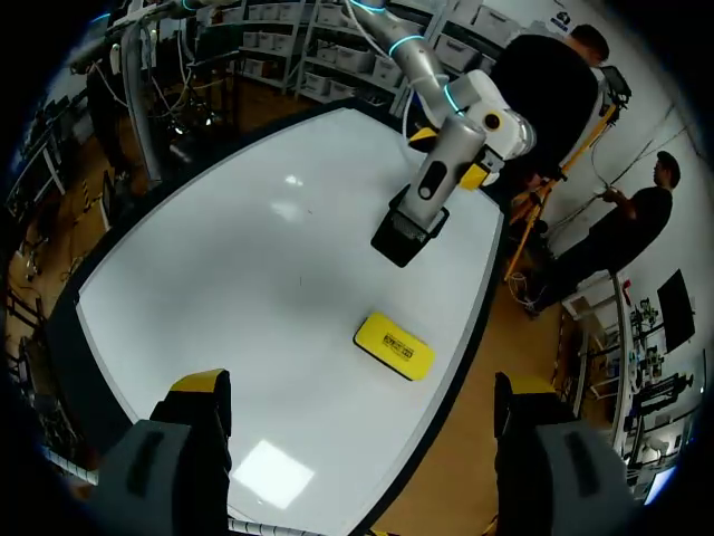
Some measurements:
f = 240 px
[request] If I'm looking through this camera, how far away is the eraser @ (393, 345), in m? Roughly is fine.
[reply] around 0.29 m
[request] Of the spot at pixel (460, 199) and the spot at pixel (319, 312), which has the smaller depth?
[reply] the spot at pixel (319, 312)
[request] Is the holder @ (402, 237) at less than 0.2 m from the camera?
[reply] nope
